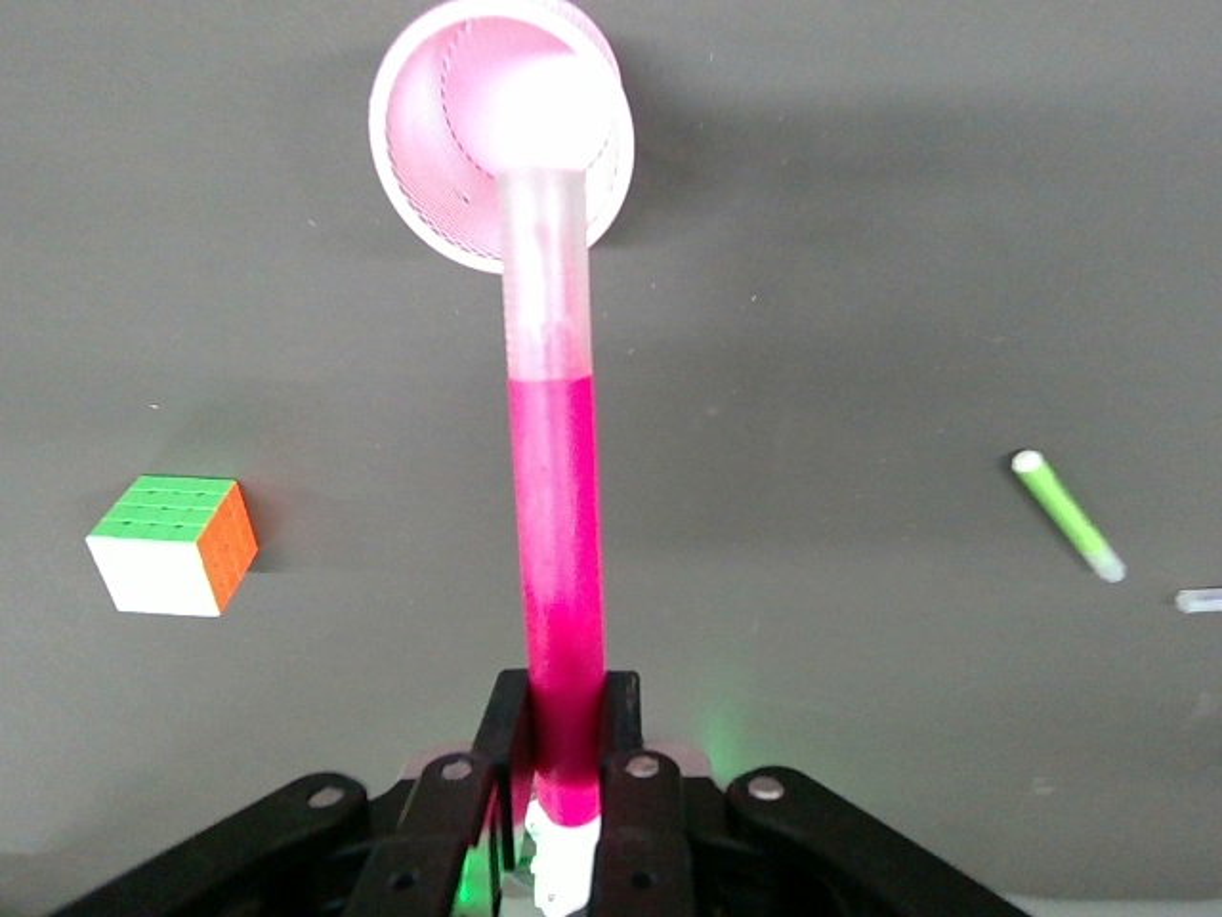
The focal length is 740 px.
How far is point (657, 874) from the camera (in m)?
0.087
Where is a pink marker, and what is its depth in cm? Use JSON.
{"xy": [499, 106], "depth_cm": 33.5}
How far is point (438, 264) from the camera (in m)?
0.379
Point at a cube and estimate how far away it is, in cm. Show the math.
Location: (172, 549)
Opposite edges: (169, 615), (174, 479)
Apparent size = sqrt((174 - 169)^2 + (615 - 479)^2) = 136 px
Real size: about 8.2 cm
Depth = focal length * real size / apparent size = 740 * 8.2 / 136 = 44.6 cm
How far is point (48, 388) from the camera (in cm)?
42.2
